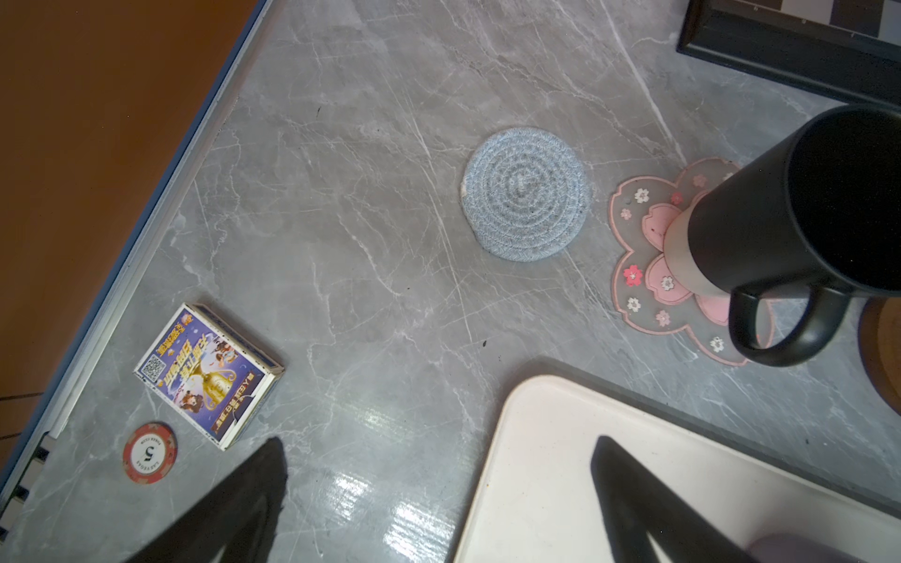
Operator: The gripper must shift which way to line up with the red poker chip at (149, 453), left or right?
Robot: Left.
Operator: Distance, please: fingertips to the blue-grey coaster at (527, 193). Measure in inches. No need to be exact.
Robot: 8 in.
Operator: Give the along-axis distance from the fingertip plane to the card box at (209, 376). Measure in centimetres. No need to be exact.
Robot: 12 cm.
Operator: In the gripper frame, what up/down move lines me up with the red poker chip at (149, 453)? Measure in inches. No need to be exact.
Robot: Down by 5 in.
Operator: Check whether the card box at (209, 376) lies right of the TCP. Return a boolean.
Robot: False
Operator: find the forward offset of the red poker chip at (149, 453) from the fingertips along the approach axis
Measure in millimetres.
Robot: 98 mm.
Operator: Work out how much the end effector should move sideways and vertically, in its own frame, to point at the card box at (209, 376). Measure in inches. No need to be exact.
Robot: Left by 6 in and down by 3 in.
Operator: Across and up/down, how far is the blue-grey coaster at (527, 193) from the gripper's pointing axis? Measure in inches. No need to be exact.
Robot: Right by 3 in and up by 1 in.
